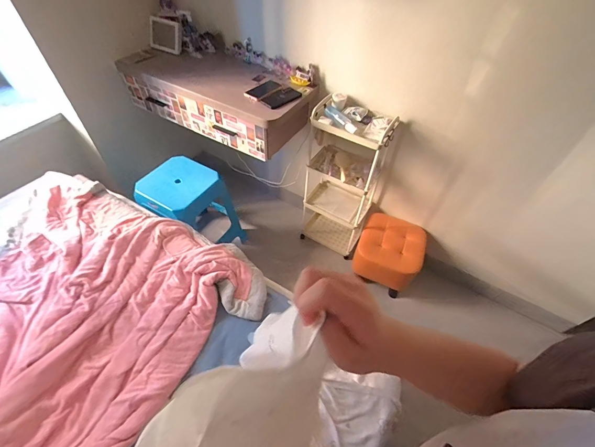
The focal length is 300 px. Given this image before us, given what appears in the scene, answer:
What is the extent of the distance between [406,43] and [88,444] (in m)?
1.554

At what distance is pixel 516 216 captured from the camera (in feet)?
3.783

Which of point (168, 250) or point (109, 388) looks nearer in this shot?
point (109, 388)

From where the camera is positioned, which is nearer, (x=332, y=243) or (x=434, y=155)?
(x=434, y=155)

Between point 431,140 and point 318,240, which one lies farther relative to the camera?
point 318,240

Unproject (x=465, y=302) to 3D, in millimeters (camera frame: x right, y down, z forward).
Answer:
(845, 396, 1500)

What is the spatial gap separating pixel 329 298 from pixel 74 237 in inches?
41.13

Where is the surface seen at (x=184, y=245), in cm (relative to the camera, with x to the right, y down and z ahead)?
(-36.9, 7.2, 97.2)

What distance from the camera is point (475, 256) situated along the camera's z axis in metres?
1.354

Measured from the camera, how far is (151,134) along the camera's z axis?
144.8 centimetres

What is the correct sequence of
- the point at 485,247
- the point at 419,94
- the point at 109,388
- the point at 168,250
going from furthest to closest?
the point at 485,247 → the point at 419,94 → the point at 168,250 → the point at 109,388

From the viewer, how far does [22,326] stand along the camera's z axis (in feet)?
2.581

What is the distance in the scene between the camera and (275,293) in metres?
0.918

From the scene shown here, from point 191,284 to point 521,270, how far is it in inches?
53.07

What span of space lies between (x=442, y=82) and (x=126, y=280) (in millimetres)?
1217

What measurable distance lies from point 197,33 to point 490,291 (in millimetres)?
1776

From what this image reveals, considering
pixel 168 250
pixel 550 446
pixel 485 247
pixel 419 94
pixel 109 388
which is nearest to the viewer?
pixel 550 446

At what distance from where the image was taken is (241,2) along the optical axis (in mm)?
1179

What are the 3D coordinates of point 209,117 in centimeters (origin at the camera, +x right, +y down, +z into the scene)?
(-35.3, -42.2, 119.7)

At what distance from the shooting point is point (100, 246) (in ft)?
3.003

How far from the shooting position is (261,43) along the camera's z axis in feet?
4.043

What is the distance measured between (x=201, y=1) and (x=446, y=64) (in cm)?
103.1

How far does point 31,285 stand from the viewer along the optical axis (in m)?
0.866
